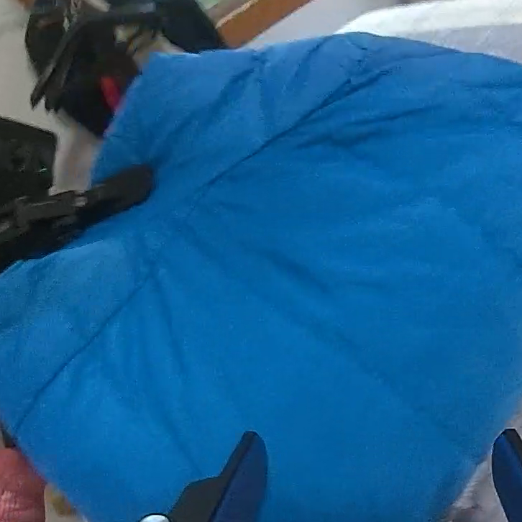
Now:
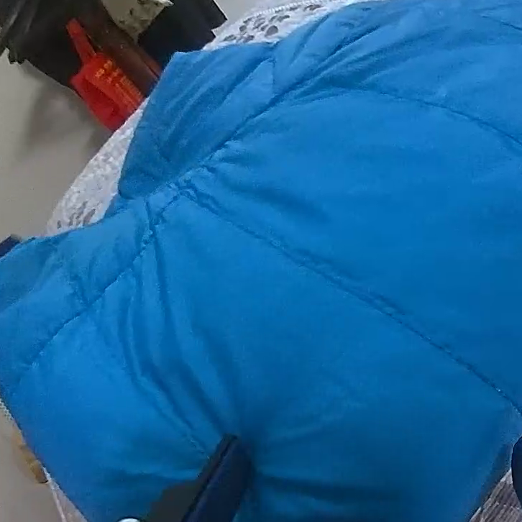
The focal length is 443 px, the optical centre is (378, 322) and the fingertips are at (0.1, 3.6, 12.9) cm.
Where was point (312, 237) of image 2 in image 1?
[304, 296]
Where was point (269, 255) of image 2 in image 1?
[265, 307]
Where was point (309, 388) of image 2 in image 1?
[298, 424]
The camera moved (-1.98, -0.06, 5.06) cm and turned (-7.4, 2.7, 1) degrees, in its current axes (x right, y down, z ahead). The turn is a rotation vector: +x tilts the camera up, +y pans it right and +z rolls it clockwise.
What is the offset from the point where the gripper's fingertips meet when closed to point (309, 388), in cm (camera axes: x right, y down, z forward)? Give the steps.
In image 1: (298, 424)
Lens distortion: small
Without the rotation = (298, 424) rotated by (7.4, -2.7, -1) degrees = (279, 367)
Disparity in x = 279 − 309 = -30 px
Pixels from centre = 279 − 378 = -99 px
Depth = (focal length × move right − pixels from centre × move ahead) / disparity = (443 × (-1.98) − (-99) × 5.06) / (-30) = (-877.14 − (-500.94)) / (-30) = -376.2 / (-30) = 12.5 cm
Right of the camera = (x − centre x) × depth / focal length = (309 − 378) × 12.5 / 443 = -1.9 cm
Down from the camera = (y − centre y) × depth / focal length = (388 − 322) × 12.5 / 443 = 1.9 cm
From the fingertips = (right, down, depth) − fingertips = (-1.9, 1.9, 12.5) − (0.1, 3.6, 12.9) = (-2.0, -1.7, -0.4) cm
Between the fingers? maybe
